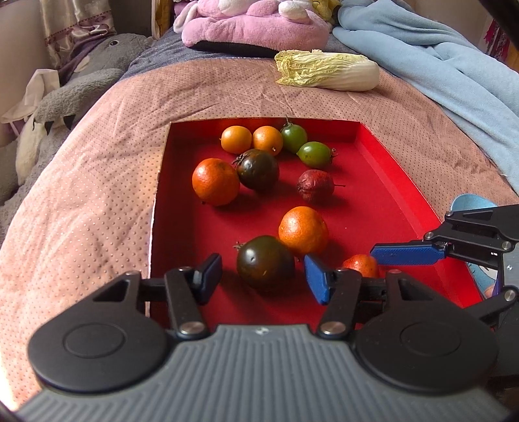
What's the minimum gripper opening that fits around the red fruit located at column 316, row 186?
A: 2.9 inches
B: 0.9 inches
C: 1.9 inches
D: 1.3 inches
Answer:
D
